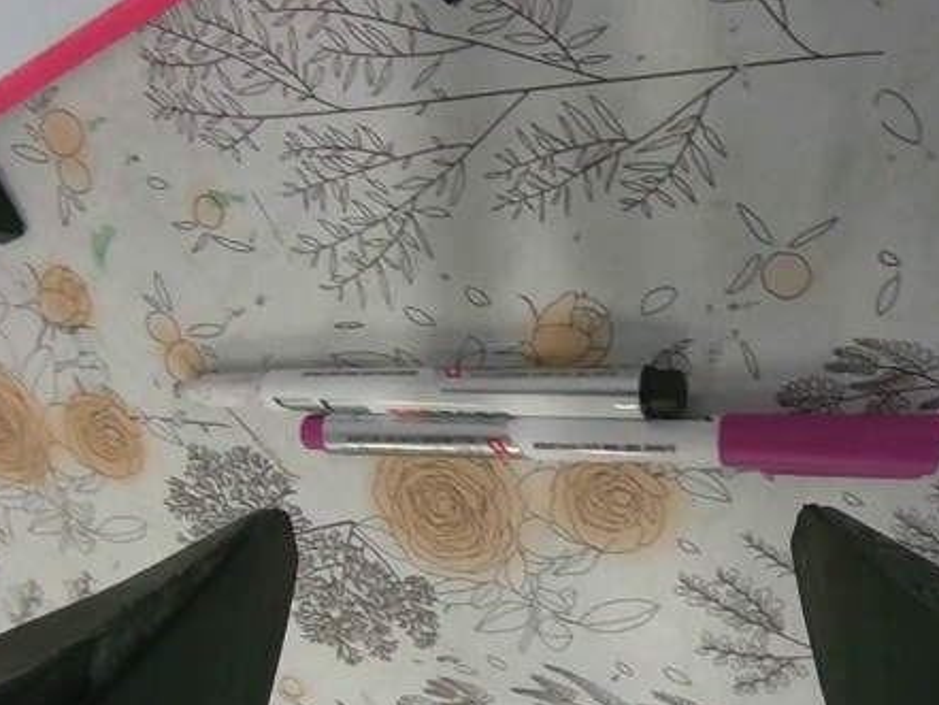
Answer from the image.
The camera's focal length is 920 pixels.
Operator: With x increasing rightward, is the step dx from the black cap at [661, 384] to the image centre positive?
Robot: No.
Operator: If someone accidentally deleted half the image and the black cap at [661, 384] survived, which half went, right or left?
Robot: Left.
